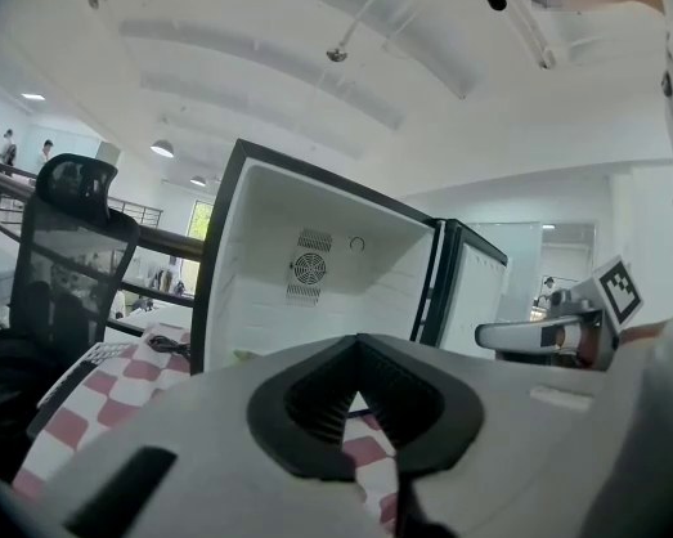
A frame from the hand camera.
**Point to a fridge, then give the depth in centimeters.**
(308, 263), 51 cm

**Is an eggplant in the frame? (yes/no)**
no

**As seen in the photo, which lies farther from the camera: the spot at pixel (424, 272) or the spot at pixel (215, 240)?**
the spot at pixel (424, 272)

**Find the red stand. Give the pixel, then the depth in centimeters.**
There isn't a red stand in this view.

